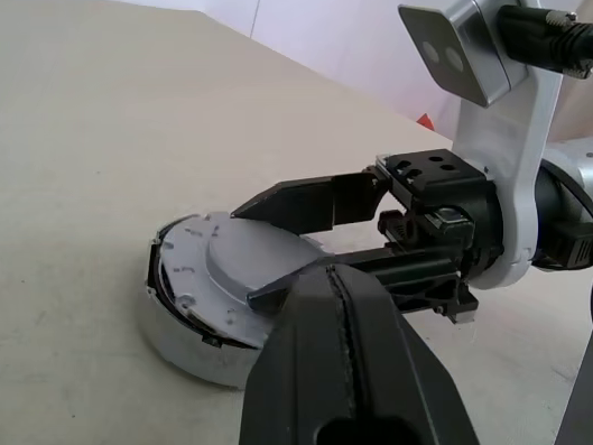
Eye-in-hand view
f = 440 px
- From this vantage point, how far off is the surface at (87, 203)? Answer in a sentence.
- The distance between the lens and the surface at (87, 203) is 245 millimetres.
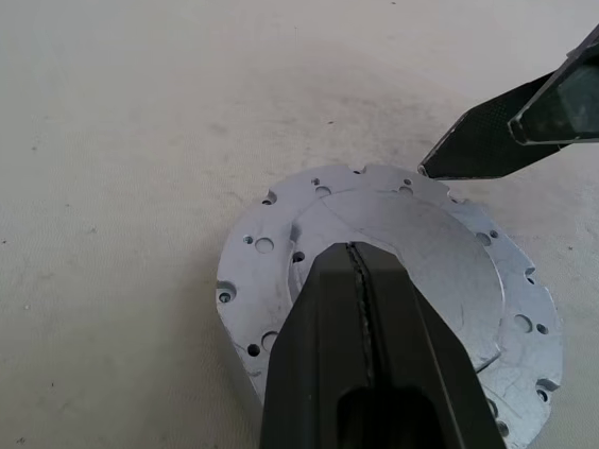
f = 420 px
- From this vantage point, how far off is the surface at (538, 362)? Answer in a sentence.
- The distance between the lens and the surface at (538, 362) is 103 millimetres.
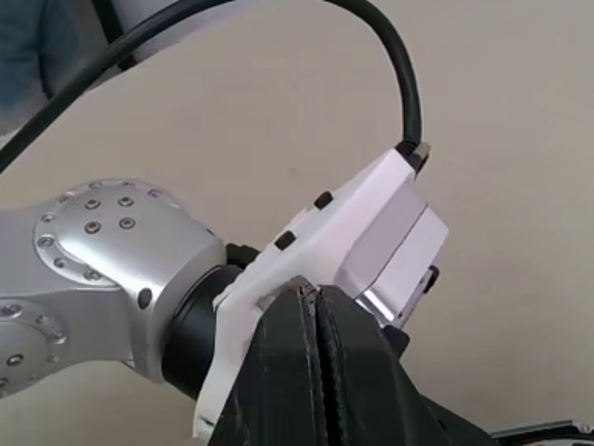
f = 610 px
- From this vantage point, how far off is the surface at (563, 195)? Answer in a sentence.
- The distance between the lens and the surface at (563, 195) is 354 millimetres.
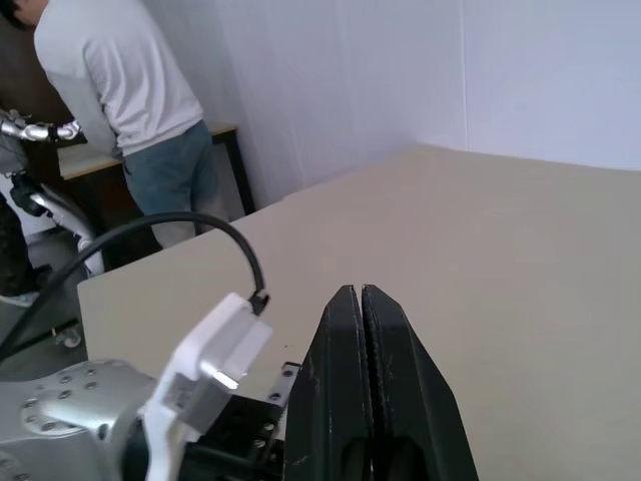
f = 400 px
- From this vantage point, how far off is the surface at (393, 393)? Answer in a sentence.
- The distance between the lens and the surface at (393, 393) is 66 millimetres.
